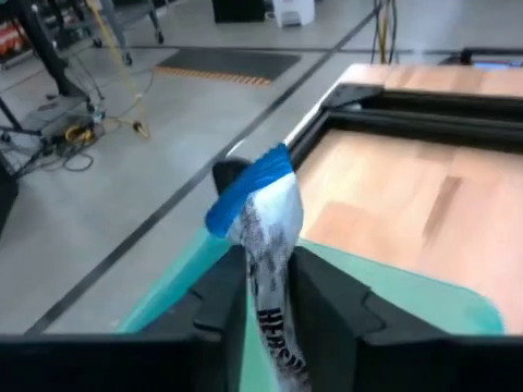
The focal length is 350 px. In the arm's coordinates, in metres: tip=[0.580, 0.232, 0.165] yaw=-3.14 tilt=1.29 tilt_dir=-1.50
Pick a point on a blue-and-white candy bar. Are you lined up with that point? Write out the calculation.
Blue-and-white candy bar: pixel (265, 222)
Spot straight below the gripper: (268, 260)
Error right in the picture ~ 0.002 m
Error up in the picture ~ 0.000 m
Picture right, in the arm's axes = (cos(yaw), sin(yaw)) = (cos(-3.14), sin(-3.14)) = (-1.000, -0.002)
Picture up, in the arm's axes = (-sin(yaw), cos(yaw)) = (0.002, -1.000)
Move = error right * picture right + error up * picture up = 0.002 * (-1.000, -0.002) + 0.000 * (0.002, -1.000) = (-0.002, 0.000) m
Target = tip + move = (0.580, 0.232) + (-0.002, 0.000) = (0.578, 0.232) m
Length of the move = sqrt((-0.002)**2 + 0.000**2) = 0.002 m
Lined up (within 0.02 m)? 0.002 < 0.02, so yes
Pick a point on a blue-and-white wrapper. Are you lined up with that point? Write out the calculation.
Blue-and-white wrapper: pixel (274, 326)
Spot straight below the gripper: (268, 260)
Error right in the picture ~ -0.002 m
Error up in the picture ~ -0.016 m
Picture right, in the arm's axes = (cos(yaw), sin(yaw)) = (cos(-3.14), sin(-3.14)) = (-1.000, -0.002)
Picture up, in the arm's axes = (-sin(yaw), cos(yaw)) = (0.002, -1.000)
Move = error right * picture right + error up * picture up = -0.002 * (-1.000, -0.002) + (-0.016) * (0.002, -1.000) = (0.002, 0.016) m
Target = tip + move = (0.580, 0.232) + (0.002, 0.016) = (0.582, 0.248) m
Length of the move = sqrt(0.002**2 + 0.016**2) = 0.016 m
Lined up (within 0.02 m)? 0.016 < 0.02, so yes
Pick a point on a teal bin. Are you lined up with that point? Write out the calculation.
Teal bin: pixel (408, 294)
Spot straight below the gripper: (268, 260)
Error right in the picture ~ 0.067 m
Error up in the picture ~ 0.053 m, ignoring height (the point only appears below the landing spot because of the viewpoint)
Picture right, in the arm's axes = (cos(yaw), sin(yaw)) = (cos(-3.14), sin(-3.14)) = (-1.000, -0.002)
Picture up, in the arm's axes = (-sin(yaw), cos(yaw)) = (0.002, -1.000)
Move = error right * picture right + error up * picture up = 0.067 * (-1.000, -0.002) + 0.053 * (0.002, -1.000) = (-0.067, -0.053) m
Target = tip + move = (0.580, 0.232) + (-0.067, -0.053) = (0.513, 0.179) m
Length of the move = sqrt((-0.067)**2 + (-0.053)**2) = 0.085 m
Lined up (within 0.02 m)? 0.085 >= 0.02, so no
